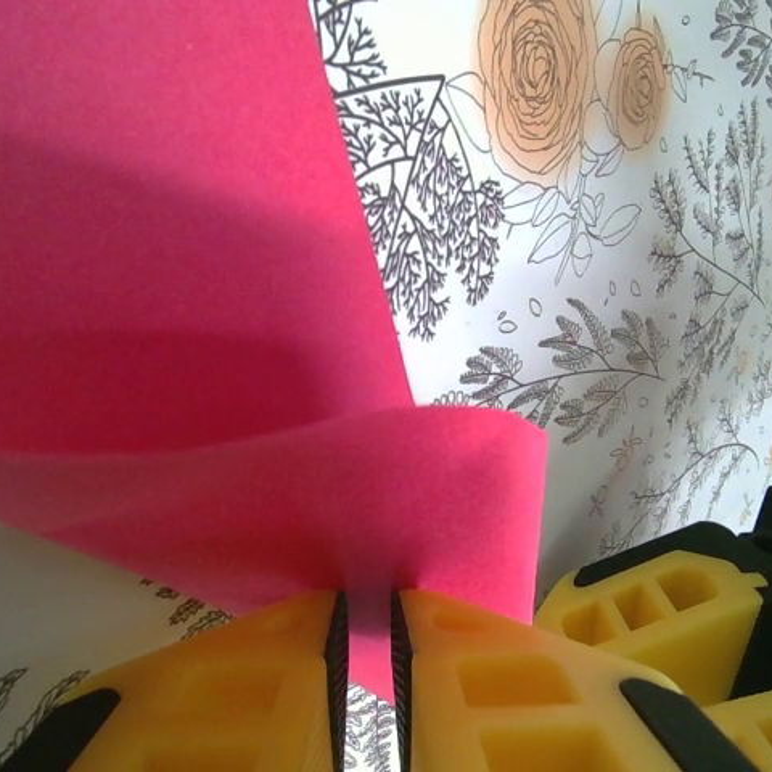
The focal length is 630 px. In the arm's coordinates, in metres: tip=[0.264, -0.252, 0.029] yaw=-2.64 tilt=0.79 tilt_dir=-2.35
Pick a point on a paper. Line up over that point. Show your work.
Paper: at (127, 242)
Going straight down, the gripper lands at: (369, 616)
Error right in the image ≈ -0.027 m
Error up in the image ≈ 0.056 m
Image right, in the arm's axes = (cos(yaw), sin(yaw)) = (cos(-2.64), sin(-2.64)) = (-0.877, -0.481)
Image up, in the arm's axes = (-sin(yaw), cos(yaw)) = (0.481, -0.877)
Move = error right × image right + error up × image up = -0.027 × (-0.877, -0.481) + 0.056 × (0.481, -0.877) = (0.051, -0.036) m
Goal = tip + move = (0.264, -0.252) + (0.051, -0.036) = (0.315, -0.288) m
Length of the move = √(0.051² + (-0.036)²) = 0.062 m
Lined up to begin with (within 0.02 m)? 0.062 ≥ 0.02, so no
